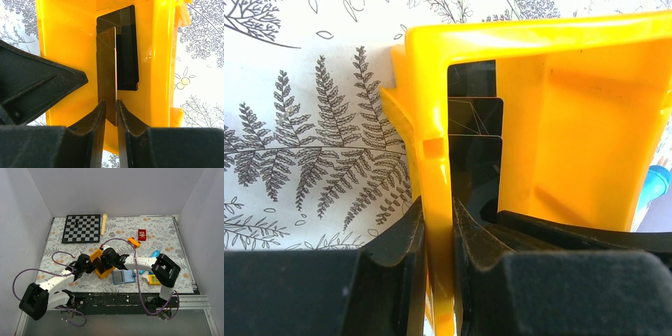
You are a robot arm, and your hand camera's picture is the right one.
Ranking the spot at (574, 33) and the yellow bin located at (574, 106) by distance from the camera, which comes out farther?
yellow bin located at (574, 106)
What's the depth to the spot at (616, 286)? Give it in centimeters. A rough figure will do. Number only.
3
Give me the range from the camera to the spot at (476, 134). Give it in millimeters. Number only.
164
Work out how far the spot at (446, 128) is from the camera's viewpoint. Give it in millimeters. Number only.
87
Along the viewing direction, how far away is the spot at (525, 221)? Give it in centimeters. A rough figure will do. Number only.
17
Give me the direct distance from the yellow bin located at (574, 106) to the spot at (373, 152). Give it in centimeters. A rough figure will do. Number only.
12
